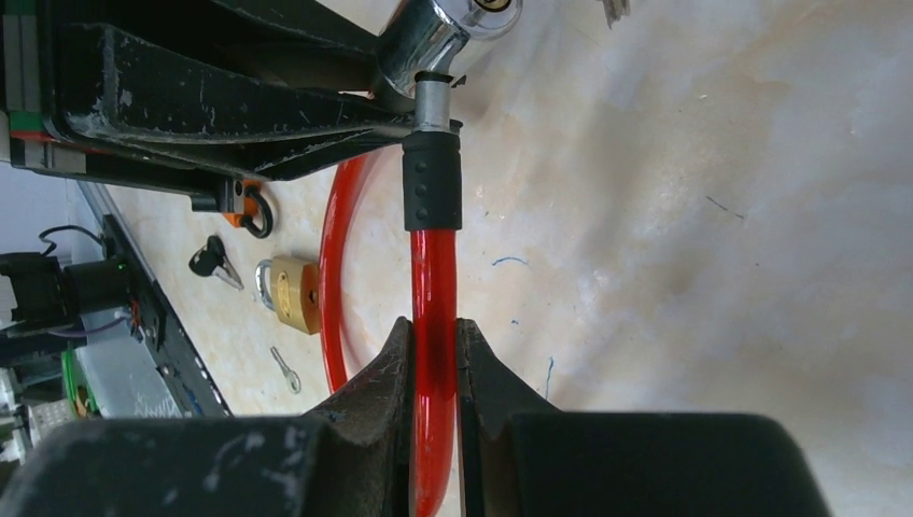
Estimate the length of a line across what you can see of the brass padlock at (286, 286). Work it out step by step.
Physical size: about 4.8 cm
Endpoints: (285, 256), (289, 326)
Apparent size = sqrt((289 - 285)^2 + (326 - 256)^2) = 70 px
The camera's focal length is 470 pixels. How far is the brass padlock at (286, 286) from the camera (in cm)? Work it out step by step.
Depth = focal length * physical size / apparent size = 470 * 4.8 / 70 = 32.2 cm
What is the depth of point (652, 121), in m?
0.15
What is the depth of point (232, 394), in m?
0.46
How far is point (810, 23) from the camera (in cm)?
12.3
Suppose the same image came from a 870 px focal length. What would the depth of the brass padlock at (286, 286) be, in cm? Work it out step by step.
Depth = focal length * physical size / apparent size = 870 * 4.8 / 70 = 59.7 cm
